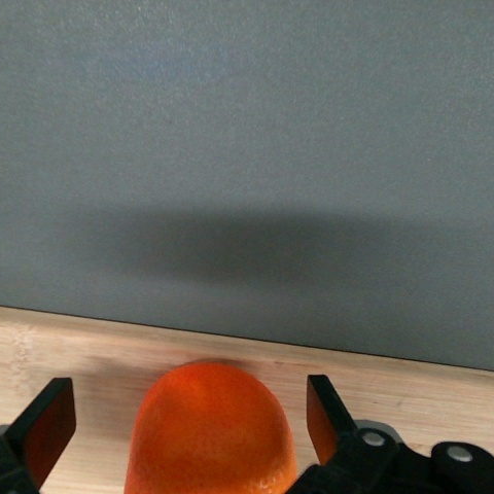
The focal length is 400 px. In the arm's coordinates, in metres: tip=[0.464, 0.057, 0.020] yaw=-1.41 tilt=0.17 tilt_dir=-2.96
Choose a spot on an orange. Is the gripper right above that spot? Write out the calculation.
Orange: at (212, 426)
Spot straight below the gripper: (192, 402)
Error right in the picture ≈ 0.009 m
Error up in the picture ≈ 0.011 m, ignoring height (the point only appears below the landing spot because of the viewpoint)
Picture right, in the arm's axes = (cos(yaw), sin(yaw)) = (cos(-1.41), sin(-1.41)) = (0.160, -0.987)
Picture up, in the arm's axes = (-sin(yaw), cos(yaw)) = (0.987, 0.160)
Move = error right × picture right + error up × picture up = 0.009 × (0.160, -0.987) + 0.011 × (0.987, 0.160) = (0.012, -0.007) m
Goal = tip + move = (0.464, 0.057) + (0.012, -0.007) = (0.476, 0.050) m
Length of the move = √(0.012² + (-0.007)²) = 0.014 m
Lined up (within 0.02 m)? 0.014 < 0.02, so yes
